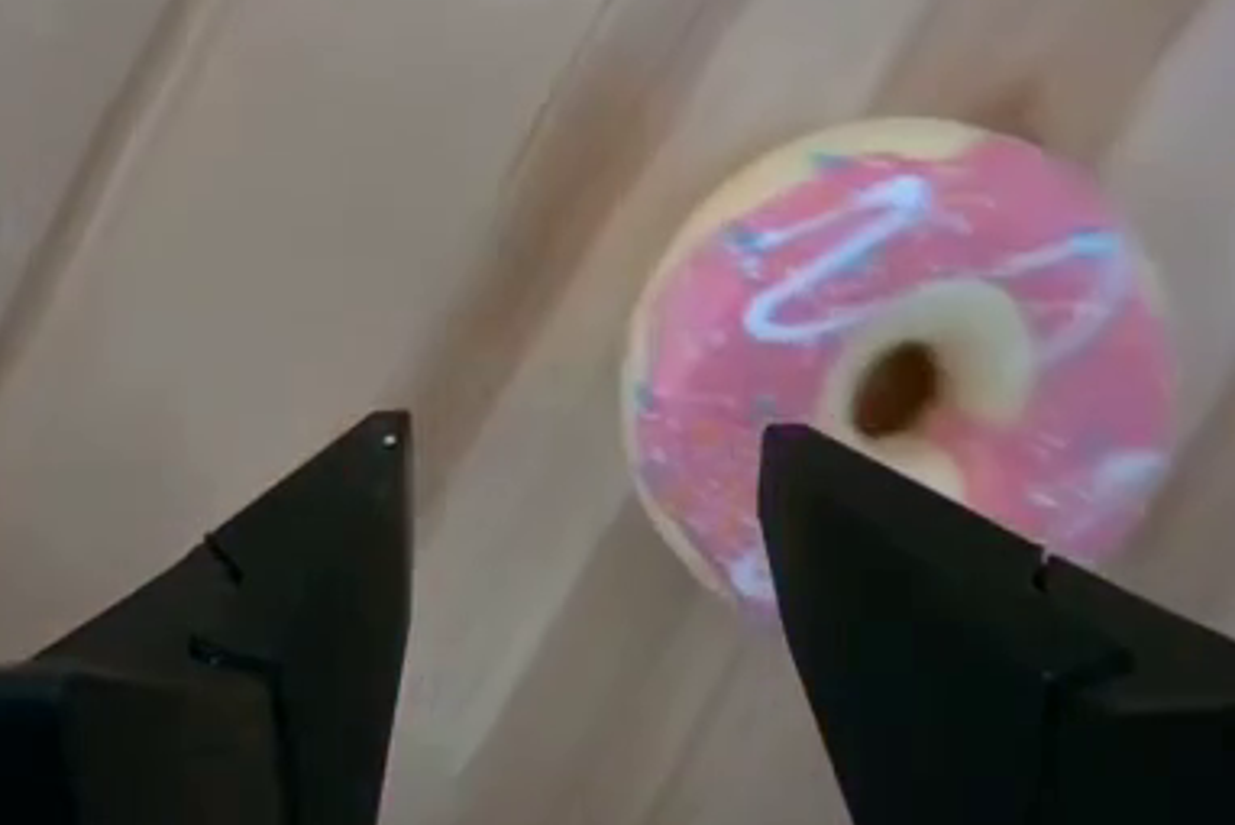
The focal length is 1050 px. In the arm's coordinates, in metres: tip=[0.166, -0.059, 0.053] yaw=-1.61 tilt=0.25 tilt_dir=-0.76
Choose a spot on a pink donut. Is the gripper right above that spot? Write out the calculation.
Pink donut: pixel (910, 351)
Going straight down, the gripper lands at: (513, 346)
Error right in the image ~ 0.057 m
Error up in the image ~ 0.001 m
Image right, in the arm's axes = (cos(yaw), sin(yaw)) = (cos(-1.61), sin(-1.61)) = (-0.039, -0.999)
Image up, in the arm's axes = (-sin(yaw), cos(yaw)) = (0.999, -0.039)
Move = error right * image right + error up * image up = 0.057 * (-0.039, -0.999) + 0.001 * (0.999, -0.039) = (-0.001, -0.057) m
Target = tip + move = (0.166, -0.059) + (-0.001, -0.057) = (0.165, -0.116) m
Distance to move = sqrt((-0.001)**2 + (-0.057)**2) = 0.057 m
Lined up (within 0.02 m)? 0.057 >= 0.02, so no
